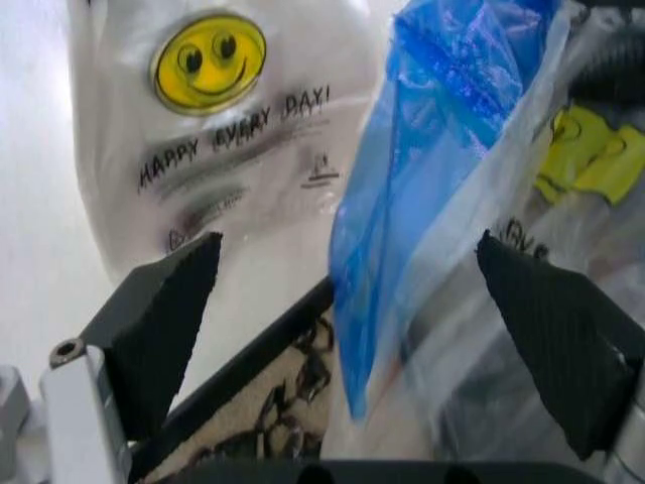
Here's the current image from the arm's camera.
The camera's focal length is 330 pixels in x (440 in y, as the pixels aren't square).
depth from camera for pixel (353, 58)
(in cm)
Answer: about 34.1 cm
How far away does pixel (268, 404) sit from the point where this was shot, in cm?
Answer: about 48.4 cm
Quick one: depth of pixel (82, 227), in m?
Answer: about 0.318 m
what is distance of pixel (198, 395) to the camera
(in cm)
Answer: about 46.4 cm
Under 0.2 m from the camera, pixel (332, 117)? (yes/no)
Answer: no
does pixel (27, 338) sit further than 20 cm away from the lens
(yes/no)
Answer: yes
